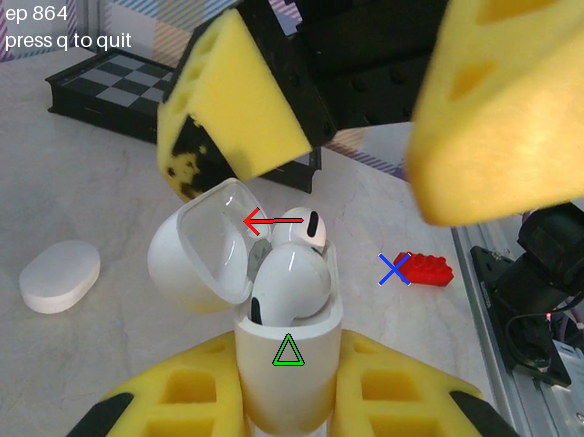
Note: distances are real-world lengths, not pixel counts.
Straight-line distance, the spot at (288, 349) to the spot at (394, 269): 39.2 centimetres.
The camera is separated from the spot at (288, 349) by 6.0 centimetres.
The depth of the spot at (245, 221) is 9.0 centimetres.
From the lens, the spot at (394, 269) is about 42.8 centimetres away.
